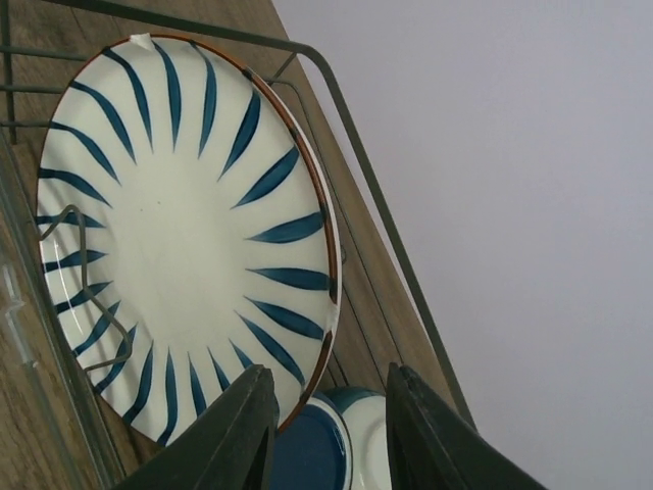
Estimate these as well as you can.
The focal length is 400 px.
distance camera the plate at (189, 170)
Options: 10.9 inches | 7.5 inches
7.5 inches
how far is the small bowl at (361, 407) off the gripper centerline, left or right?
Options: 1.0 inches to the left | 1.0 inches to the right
1.0 inches to the right
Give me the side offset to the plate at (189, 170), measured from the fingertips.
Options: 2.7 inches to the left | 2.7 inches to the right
2.7 inches to the left
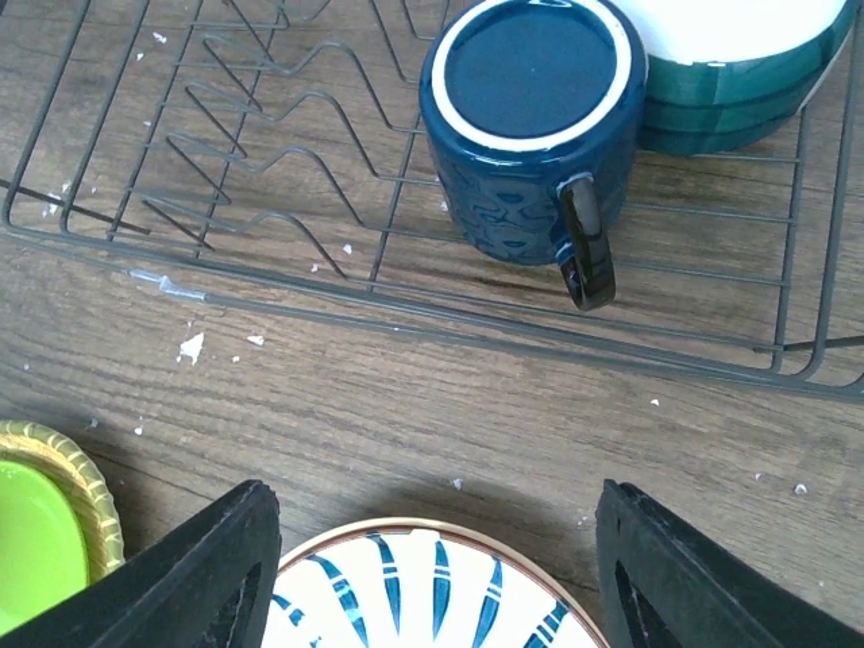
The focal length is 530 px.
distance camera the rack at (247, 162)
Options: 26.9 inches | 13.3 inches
13.3 inches
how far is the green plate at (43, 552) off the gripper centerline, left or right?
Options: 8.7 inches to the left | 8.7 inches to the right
8.7 inches to the left
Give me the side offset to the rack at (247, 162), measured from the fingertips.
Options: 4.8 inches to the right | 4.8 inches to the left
4.8 inches to the left
